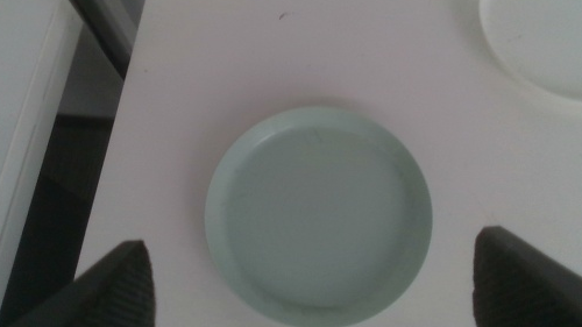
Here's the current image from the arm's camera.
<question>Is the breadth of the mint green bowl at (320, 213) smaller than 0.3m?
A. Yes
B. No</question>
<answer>A</answer>
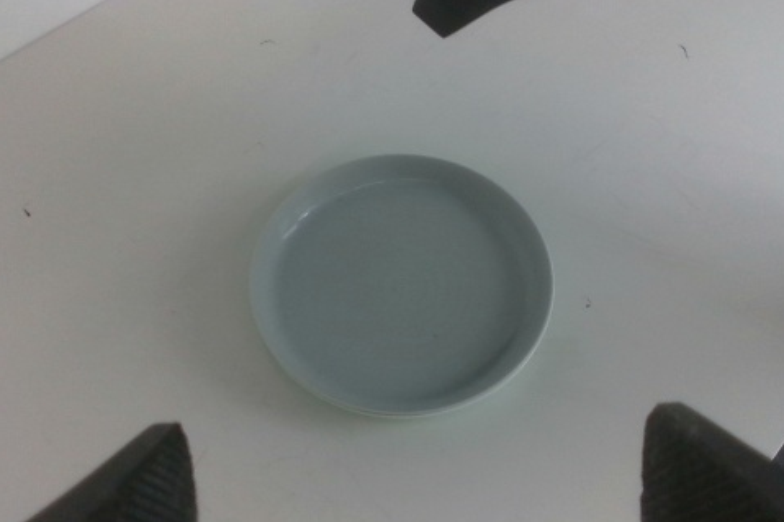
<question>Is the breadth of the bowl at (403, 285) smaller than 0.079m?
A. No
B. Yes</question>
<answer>A</answer>
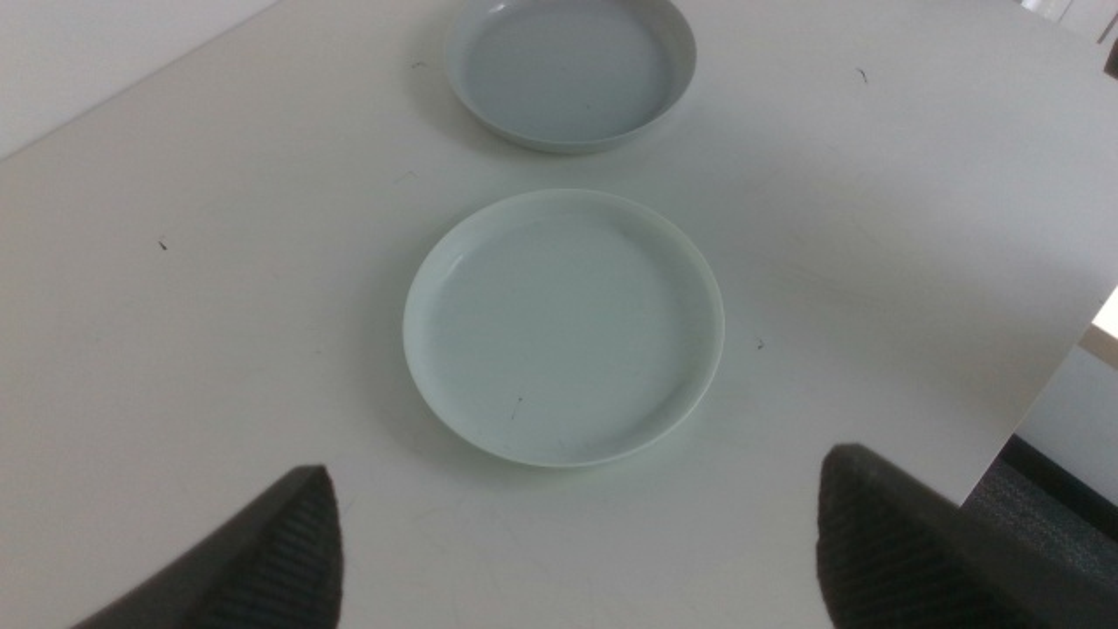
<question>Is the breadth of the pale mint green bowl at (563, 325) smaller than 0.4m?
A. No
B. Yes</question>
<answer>B</answer>
